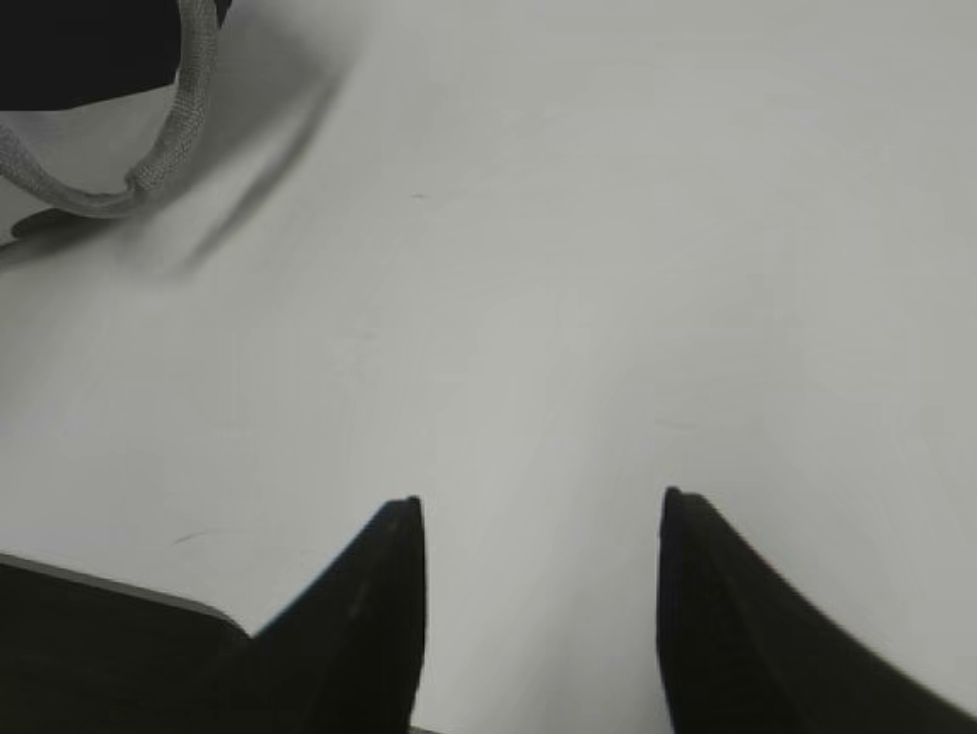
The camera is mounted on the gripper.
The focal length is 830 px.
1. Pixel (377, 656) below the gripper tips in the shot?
yes
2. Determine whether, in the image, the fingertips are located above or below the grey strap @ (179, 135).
below
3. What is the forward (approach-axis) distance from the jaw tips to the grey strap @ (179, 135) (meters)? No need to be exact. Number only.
0.32
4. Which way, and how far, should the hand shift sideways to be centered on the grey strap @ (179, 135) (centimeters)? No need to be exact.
17 left
